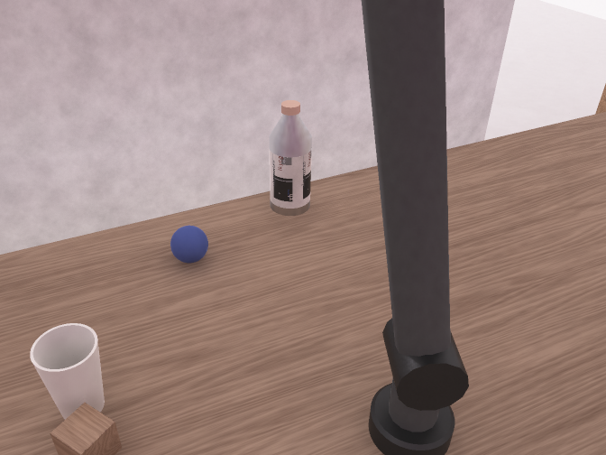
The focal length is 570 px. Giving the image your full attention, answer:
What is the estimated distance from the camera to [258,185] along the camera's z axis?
1.459 metres

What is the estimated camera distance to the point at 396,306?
1.666 ft

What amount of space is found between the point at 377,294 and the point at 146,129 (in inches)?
27.40

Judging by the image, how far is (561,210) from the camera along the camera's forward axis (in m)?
1.001

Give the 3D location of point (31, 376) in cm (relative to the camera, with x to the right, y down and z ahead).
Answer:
(-33.0, 18.1, 67.6)

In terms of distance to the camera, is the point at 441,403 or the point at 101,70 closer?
the point at 441,403

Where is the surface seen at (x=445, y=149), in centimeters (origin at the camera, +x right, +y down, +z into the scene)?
(10.3, -5.7, 42.0)

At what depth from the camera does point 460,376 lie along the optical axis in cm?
52.7

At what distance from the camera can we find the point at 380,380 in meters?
0.688

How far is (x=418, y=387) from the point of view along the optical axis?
0.534 meters

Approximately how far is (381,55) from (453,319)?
49.1 centimetres

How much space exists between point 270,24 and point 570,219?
723 mm

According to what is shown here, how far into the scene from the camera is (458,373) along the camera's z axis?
525 mm

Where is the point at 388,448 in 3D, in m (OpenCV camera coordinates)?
(0.087, 0.226, 0.593)

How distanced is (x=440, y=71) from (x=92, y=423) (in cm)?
47.0

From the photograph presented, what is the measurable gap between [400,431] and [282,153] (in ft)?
1.554

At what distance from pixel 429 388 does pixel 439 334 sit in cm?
5.8

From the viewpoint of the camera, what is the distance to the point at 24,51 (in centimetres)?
105.3

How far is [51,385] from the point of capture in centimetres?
57.9
